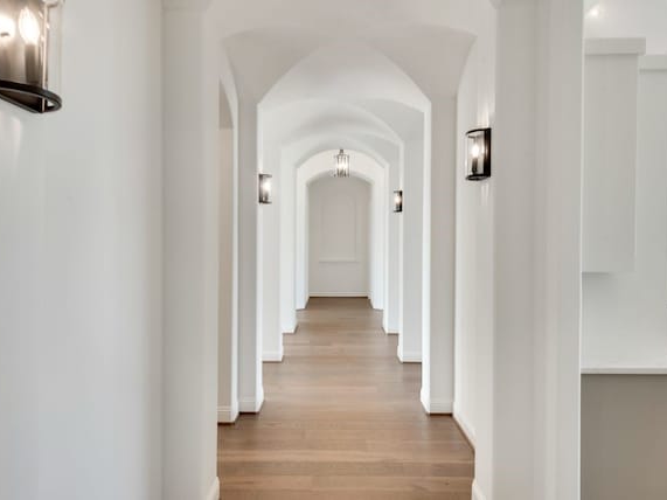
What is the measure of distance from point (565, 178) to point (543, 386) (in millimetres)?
931

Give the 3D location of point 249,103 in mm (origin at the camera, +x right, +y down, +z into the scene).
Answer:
(-668, -1165, 4228)

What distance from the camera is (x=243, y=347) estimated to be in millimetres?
4267

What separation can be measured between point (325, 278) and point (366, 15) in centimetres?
1005

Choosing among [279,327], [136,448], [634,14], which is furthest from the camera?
[279,327]

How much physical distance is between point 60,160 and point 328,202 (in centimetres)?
1148

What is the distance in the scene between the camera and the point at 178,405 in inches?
99.7

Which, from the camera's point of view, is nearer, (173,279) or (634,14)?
(173,279)

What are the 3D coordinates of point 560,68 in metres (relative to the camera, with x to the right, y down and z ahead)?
(0.98, -0.78, 2.29)

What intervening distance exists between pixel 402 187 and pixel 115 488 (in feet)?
15.9

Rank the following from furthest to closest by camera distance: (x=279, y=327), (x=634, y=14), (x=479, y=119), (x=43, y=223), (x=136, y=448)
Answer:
1. (x=279, y=327)
2. (x=634, y=14)
3. (x=479, y=119)
4. (x=136, y=448)
5. (x=43, y=223)

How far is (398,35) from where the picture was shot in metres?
3.47

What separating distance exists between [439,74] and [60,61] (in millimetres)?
3046

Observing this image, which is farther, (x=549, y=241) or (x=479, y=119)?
(x=479, y=119)

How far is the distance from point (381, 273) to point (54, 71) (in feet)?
30.7

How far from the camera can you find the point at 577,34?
88.7 inches

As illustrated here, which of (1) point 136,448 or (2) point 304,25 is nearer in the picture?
(1) point 136,448

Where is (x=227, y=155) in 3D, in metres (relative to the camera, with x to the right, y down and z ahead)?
(-0.80, -0.70, 3.99)

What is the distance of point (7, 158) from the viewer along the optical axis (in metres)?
1.28

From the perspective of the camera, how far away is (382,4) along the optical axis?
10.0 feet

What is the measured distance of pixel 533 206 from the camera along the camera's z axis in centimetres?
245

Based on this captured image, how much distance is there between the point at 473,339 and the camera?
11.9ft

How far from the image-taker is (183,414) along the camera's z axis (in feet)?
8.32
